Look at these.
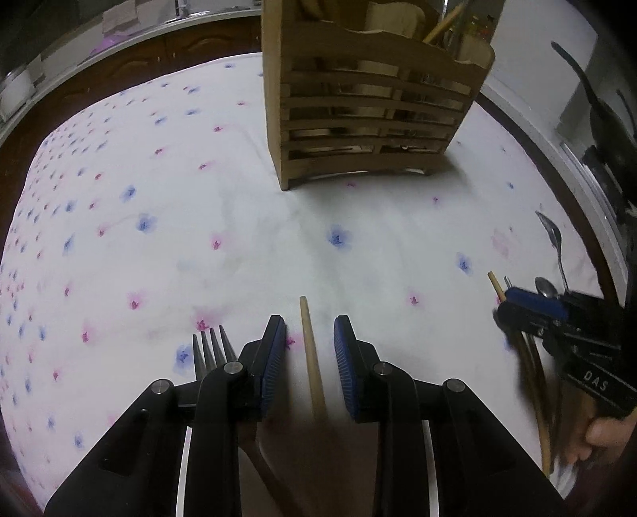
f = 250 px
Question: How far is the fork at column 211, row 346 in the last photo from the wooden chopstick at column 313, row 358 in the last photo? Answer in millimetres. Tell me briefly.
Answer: About 53 millimeters.

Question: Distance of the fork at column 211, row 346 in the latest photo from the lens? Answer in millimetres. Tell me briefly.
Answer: About 116 millimeters from the camera.

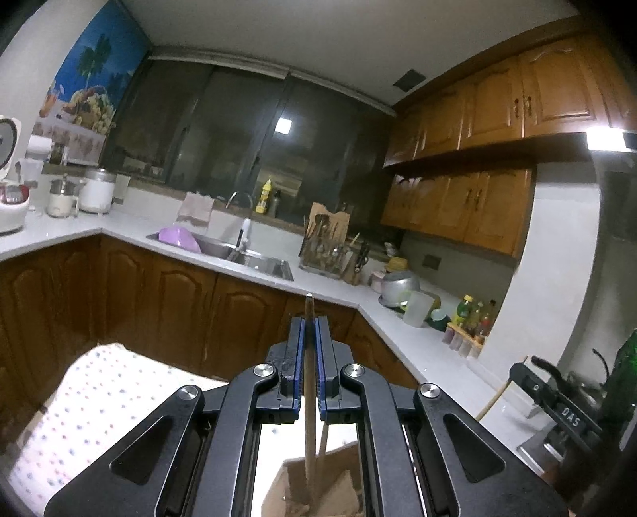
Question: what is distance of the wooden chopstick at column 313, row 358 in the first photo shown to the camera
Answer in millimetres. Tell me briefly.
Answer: It's roughly 119 millimeters from the lens.

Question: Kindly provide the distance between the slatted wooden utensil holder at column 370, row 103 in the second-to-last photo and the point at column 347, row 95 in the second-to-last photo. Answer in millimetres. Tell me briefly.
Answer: Looks like 17 millimeters.

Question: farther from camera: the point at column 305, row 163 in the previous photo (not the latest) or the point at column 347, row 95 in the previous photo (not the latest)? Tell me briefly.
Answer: The point at column 305, row 163 in the previous photo (not the latest) is further away.

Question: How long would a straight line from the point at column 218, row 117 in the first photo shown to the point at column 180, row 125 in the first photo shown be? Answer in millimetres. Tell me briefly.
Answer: Just about 41 millimeters.

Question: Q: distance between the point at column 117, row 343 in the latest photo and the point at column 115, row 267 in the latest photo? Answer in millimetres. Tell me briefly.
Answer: Around 474 millimeters.

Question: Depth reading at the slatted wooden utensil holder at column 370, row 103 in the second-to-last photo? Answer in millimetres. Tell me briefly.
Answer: 119 millimeters from the camera.

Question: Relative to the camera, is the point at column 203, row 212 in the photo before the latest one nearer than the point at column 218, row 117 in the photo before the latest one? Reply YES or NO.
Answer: YES

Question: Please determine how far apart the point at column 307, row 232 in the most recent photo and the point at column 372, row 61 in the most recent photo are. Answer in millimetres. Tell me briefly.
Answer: I'd say 1272 millimeters.

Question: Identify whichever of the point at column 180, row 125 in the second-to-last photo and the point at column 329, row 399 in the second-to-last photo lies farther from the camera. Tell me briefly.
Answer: The point at column 180, row 125 in the second-to-last photo is further away.

